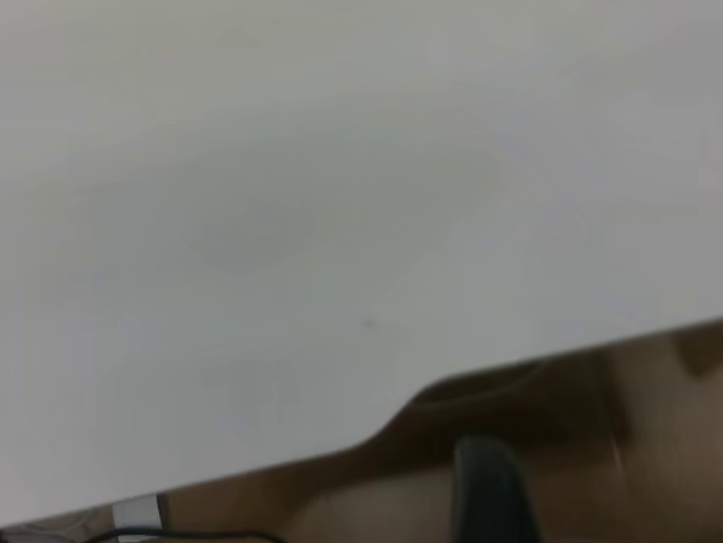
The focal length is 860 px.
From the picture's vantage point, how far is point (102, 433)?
0.430 meters

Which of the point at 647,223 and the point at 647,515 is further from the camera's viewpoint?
the point at 647,515

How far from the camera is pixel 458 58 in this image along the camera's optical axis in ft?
1.573

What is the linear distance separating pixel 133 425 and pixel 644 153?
0.996ft

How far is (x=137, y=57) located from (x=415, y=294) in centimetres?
19.9

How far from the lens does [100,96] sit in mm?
469

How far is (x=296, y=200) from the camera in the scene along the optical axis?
45.9 centimetres

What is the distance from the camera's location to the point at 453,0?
0.487 meters

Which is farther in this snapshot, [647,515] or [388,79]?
[647,515]

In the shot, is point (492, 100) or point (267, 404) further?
point (492, 100)

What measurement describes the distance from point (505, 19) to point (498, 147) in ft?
0.244

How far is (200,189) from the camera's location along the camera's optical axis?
0.459 m

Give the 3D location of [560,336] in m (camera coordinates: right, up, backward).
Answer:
(0.102, -0.034, -0.447)

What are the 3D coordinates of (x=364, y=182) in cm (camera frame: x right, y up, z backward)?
(0.1, 4.7, -46.2)

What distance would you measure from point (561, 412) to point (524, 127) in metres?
0.798

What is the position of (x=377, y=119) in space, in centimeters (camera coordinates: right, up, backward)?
(0.8, 8.2, -47.1)

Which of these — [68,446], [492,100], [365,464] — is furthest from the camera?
[365,464]

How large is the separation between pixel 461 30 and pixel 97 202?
0.218m

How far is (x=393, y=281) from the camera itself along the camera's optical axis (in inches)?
17.75

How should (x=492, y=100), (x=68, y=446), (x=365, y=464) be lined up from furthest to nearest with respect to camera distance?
(x=365, y=464) → (x=492, y=100) → (x=68, y=446)

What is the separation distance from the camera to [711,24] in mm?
488

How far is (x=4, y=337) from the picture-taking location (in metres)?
0.439

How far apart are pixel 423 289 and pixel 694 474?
873mm
